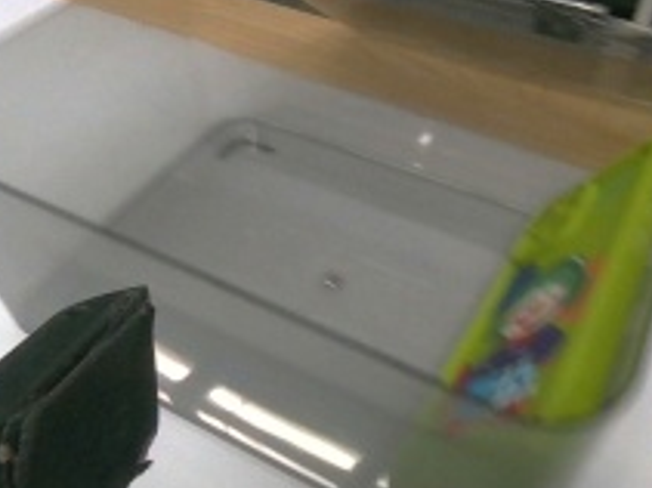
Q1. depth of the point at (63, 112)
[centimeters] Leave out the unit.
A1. 27.5

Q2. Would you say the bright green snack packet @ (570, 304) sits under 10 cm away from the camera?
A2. No.

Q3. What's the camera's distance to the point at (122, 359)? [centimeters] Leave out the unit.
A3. 8.1

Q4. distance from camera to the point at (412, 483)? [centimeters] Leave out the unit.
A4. 18.3

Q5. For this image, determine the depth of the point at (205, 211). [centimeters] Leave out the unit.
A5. 32.4

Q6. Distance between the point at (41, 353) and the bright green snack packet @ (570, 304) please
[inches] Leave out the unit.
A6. 6.7

